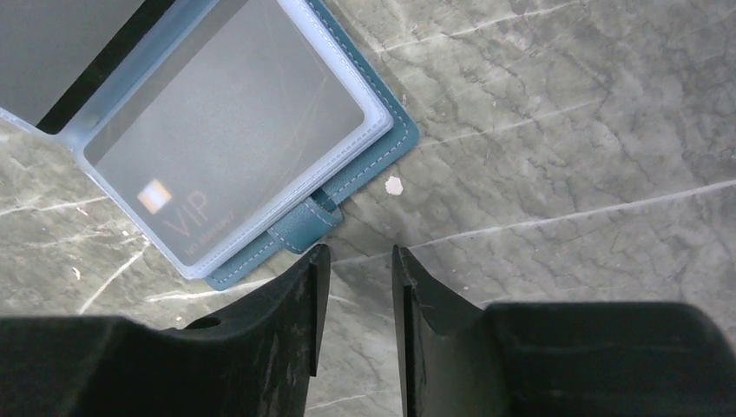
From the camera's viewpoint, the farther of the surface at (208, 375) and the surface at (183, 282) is the surface at (183, 282).
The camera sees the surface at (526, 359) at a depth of 32 millimeters.
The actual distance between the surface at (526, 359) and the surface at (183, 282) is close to 162 millimeters.
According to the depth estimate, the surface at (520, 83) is 127 millimeters from the camera.
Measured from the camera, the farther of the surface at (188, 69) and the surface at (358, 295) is the surface at (358, 295).
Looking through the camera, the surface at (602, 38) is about 121 millimeters away.
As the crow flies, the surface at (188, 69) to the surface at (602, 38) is 138 millimeters.
